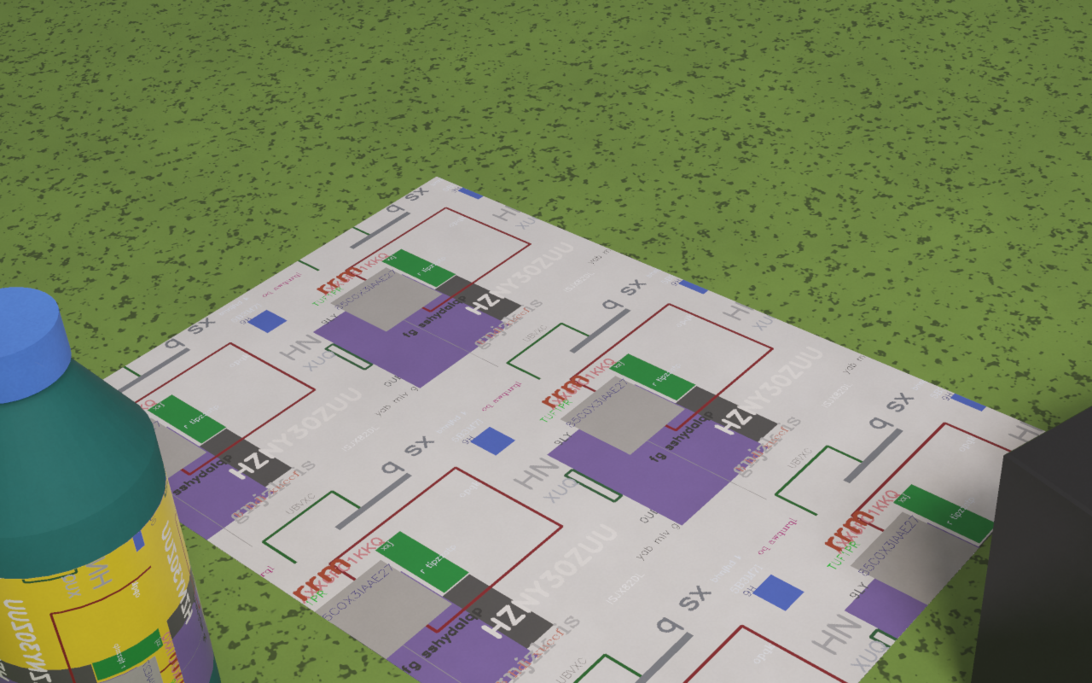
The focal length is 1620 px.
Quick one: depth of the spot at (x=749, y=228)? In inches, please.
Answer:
about 25.9 in
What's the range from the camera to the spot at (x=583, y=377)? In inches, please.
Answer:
about 23.0 in
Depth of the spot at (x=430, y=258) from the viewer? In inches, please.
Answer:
about 25.7 in
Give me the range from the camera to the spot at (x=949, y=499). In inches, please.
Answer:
about 20.5 in
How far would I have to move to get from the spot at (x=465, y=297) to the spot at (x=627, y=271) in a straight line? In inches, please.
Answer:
about 2.6 in
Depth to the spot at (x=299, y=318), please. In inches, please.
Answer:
about 24.6 in
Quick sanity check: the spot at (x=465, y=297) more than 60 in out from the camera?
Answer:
no
